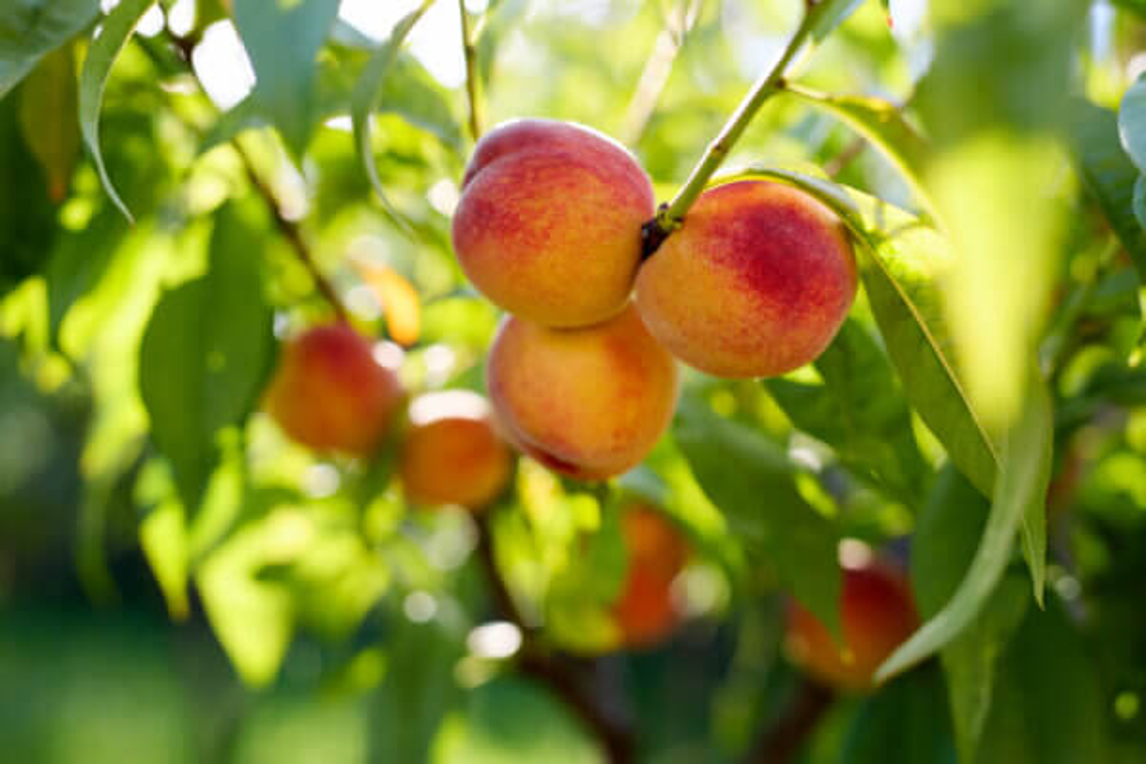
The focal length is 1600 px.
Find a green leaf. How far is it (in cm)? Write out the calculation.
Pixel: (921, 337)
Opposite edges: (822, 180), (1039, 596)
Size in the image = sqrt((1039 - 822)**2 + (596 - 180)**2) = 469 px
Physical size ~ 14.0 cm
Distance = focal length * physical size / size in the image = 1600 * 14.0 / 469 = 47.8 cm
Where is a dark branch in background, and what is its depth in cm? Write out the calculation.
Pixel: (272, 201)
Opposite edges: (169, 33), (344, 319)
Size in the image = sqrt((344 - 169)**2 + (319 - 33)**2) = 335 px
Physical size ~ 15.2 cm
Distance = focal length * physical size / size in the image = 1600 * 15.2 / 335 = 72.6 cm
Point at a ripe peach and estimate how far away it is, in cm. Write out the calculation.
Pixel: (749, 281)
Opposite edges: (648, 325), (848, 239)
Size in the image = sqrt((848 - 648)**2 + (325 - 239)**2) = 218 px
Physical size ~ 6.7 cm
Distance = focal length * physical size / size in the image = 1600 * 6.7 / 218 = 49.2 cm
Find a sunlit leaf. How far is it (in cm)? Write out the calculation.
Pixel: (205, 356)
Opposite edges: (186, 505), (239, 214)
Size in the image = sqrt((239 - 186)**2 + (505 - 214)**2) = 296 px
Physical size ~ 12.0 cm
Distance = focal length * physical size / size in the image = 1600 * 12.0 / 296 = 64.9 cm
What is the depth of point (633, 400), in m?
0.55
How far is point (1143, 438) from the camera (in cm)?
75.1
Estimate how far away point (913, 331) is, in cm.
48.3
